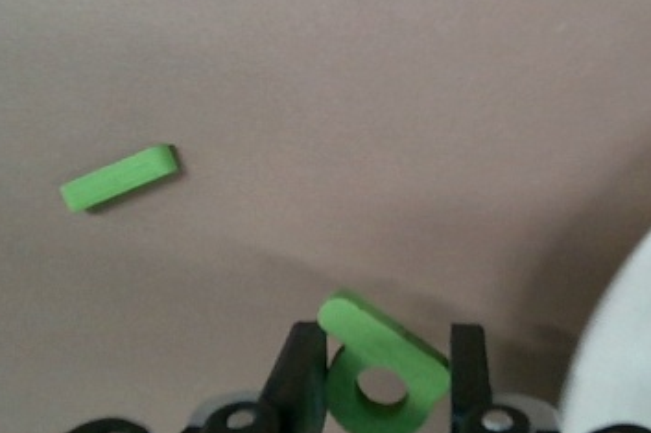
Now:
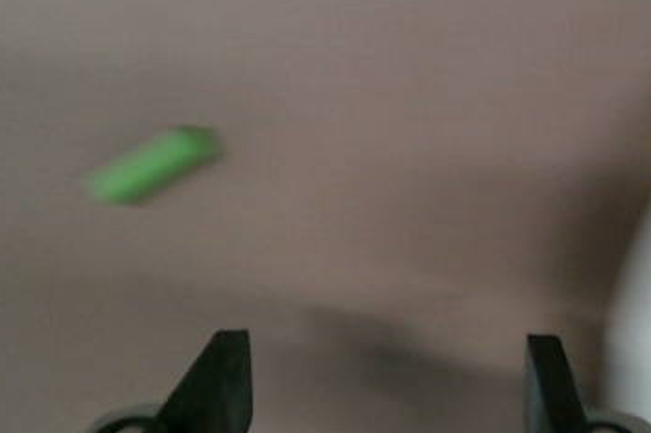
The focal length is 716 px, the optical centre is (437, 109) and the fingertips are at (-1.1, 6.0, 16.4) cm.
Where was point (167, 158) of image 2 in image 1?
[136, 171]
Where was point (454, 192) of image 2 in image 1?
[425, 228]
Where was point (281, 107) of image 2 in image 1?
[254, 134]
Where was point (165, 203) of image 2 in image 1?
[130, 214]
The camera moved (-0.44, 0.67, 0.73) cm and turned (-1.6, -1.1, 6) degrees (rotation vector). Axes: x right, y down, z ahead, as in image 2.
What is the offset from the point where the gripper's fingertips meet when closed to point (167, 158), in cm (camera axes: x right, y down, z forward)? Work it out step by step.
Match in image 1: (136, 171)
Lens distortion: small, but the point shifts too little to triangulate reliably
Depth by eye ≈ 18.8 cm
Right of the camera = (x − centre x) × depth / focal length = (167 − 437) × 18.8 / 716 = -7.1 cm
Down from the camera = (y − centre y) × depth / focal length = (158 − 109) × 18.8 / 716 = 1.3 cm
Offset = (right, down, depth) − fingertips = (-7.1, 1.3, 18.8) − (-1.1, 6.0, 16.4) = (-6.0, -4.7, 2.4) cm
Between the fingers? no
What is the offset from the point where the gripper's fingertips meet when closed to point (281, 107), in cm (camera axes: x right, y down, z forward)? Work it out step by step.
Match in image 1: (254, 134)
Lens distortion: small
Without the rotation = (254, 134) rotated by (1.6, 1.1, -6) degrees = (271, 132)
Shift in y = 132 − 107 = 25 px
Pixels from centre = 132 − 109 = 23 px
Depth = (focal length × move down − pixels from centre × move ahead) / shift = (716 × 0.67 − 23 × 0.73) / 25 = (479.72 − 16.79) / 25 = 462.93 / 25 = 18.5 cm
Right of the camera = (x − centre x) × depth / focal length = (281 − 437) × 18.5 / 716 = -4.0 cm
Down from the camera = (y − centre y) × depth / focal length = (107 − 109) × 18.5 / 716 = -0.1 cm
Offset = (right, down, depth) − fingertips = (-4.0, -0.1, 18.5) − (-1.1, 6.0, 16.4) = (-2.9, -6.1, 2.1) cm
Between the fingers? no
